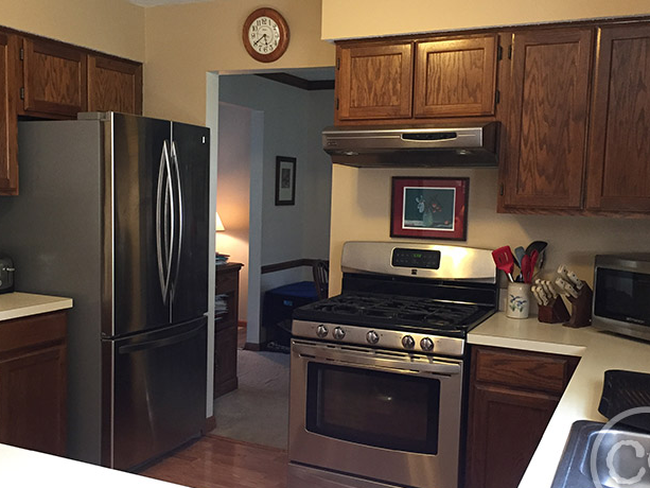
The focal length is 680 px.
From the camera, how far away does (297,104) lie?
6.67m

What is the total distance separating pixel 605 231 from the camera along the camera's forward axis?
302cm

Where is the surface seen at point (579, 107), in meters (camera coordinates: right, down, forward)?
(1.05, -0.56, 2.78)

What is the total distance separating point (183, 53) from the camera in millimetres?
3942

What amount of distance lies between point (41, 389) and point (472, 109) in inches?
91.3

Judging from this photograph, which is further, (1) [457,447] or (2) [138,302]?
(2) [138,302]

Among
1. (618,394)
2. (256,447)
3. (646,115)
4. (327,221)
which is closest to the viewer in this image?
(618,394)

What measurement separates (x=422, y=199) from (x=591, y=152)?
34.1 inches

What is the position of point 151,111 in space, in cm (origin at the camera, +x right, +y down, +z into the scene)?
(-105, -80, 406)

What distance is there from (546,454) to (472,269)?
1792 millimetres

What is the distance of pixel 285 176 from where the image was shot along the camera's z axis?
6575mm

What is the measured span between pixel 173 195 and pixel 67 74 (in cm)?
86

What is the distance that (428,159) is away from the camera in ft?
10.1

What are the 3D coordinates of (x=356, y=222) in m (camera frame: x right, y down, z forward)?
(0.17, -0.11, 3.53)

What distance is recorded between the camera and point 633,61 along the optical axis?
2.68 m

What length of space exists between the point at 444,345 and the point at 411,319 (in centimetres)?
18

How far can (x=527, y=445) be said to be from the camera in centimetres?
267

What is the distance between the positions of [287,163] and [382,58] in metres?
3.53

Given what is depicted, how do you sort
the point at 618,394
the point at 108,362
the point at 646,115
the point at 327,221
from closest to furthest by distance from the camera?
1. the point at 618,394
2. the point at 646,115
3. the point at 108,362
4. the point at 327,221

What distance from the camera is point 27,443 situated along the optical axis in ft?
9.92

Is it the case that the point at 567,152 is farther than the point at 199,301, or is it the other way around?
the point at 199,301

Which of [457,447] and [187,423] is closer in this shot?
[457,447]

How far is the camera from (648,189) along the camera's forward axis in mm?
2687
